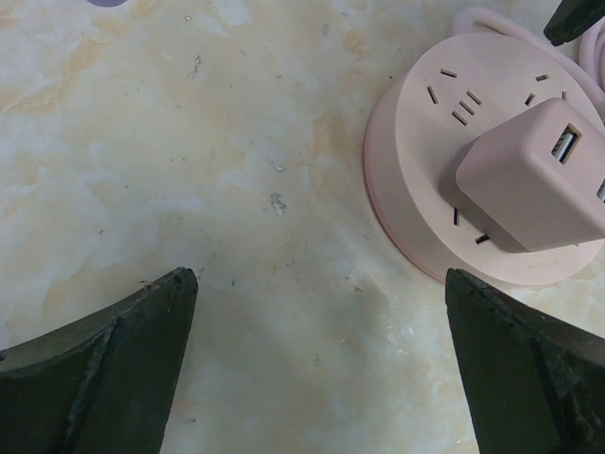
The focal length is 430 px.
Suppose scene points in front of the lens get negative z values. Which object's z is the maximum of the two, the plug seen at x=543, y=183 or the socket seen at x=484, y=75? The plug.
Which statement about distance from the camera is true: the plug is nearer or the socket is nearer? The plug is nearer.
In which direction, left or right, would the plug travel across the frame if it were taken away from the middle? Right.
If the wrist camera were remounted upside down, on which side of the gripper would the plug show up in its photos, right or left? Left.
